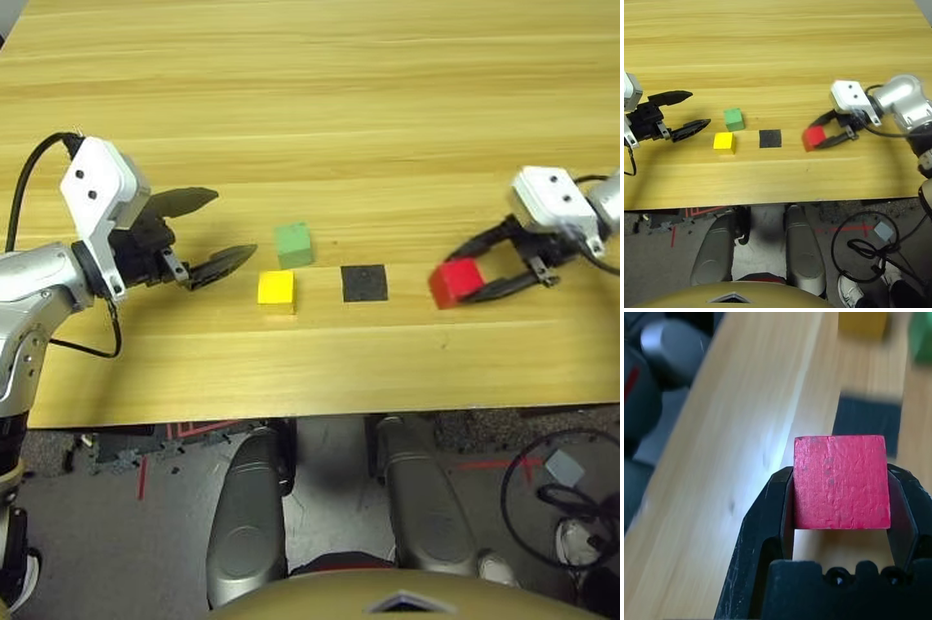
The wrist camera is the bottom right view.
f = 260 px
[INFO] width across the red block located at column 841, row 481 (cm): 4.1
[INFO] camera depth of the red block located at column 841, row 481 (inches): 4.4
